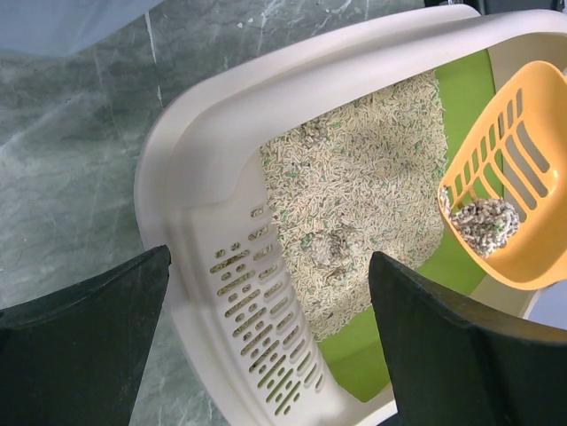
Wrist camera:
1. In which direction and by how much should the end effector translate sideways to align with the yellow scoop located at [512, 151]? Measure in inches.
5.5 in right.
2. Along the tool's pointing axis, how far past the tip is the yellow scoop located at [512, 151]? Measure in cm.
Roughly 7.8 cm.
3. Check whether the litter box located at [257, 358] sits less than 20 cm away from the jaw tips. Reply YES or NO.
YES.
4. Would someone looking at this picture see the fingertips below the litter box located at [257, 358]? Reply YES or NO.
NO.
